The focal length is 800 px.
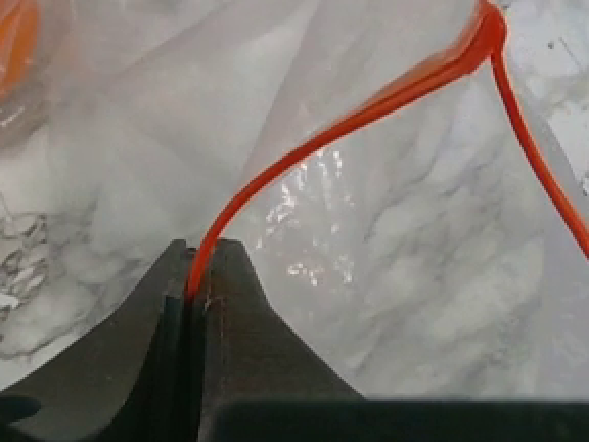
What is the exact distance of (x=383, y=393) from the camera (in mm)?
385

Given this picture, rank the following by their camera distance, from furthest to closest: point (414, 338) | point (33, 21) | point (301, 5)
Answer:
point (414, 338) → point (301, 5) → point (33, 21)

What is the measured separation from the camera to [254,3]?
1.134 ft

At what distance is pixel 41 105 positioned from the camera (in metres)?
0.32

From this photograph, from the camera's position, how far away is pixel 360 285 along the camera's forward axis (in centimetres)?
37.5

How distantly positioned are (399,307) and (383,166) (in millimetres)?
66

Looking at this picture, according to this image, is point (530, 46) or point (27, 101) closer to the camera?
point (27, 101)

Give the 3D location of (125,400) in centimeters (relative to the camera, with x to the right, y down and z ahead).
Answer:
(-1.6, 1.7, 7.7)

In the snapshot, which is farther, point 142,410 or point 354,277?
point 354,277

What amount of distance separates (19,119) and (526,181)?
9.37 inches

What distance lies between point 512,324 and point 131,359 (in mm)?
334

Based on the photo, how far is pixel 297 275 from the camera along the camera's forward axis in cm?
36.9

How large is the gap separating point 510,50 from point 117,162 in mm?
194

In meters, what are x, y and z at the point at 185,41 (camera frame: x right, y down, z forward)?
(-0.047, -0.077, 0.337)

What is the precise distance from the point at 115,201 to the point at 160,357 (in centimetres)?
24.8

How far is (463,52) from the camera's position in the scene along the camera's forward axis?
1.264 feet

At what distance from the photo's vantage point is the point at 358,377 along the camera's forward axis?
381 millimetres

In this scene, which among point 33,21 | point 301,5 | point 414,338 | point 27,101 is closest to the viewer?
point 33,21

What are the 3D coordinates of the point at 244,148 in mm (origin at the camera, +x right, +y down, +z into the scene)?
(-22, -32, 350)

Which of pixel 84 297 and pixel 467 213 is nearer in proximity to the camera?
pixel 84 297

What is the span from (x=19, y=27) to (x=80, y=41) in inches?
3.07

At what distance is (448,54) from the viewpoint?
1.263 ft

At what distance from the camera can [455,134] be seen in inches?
15.15
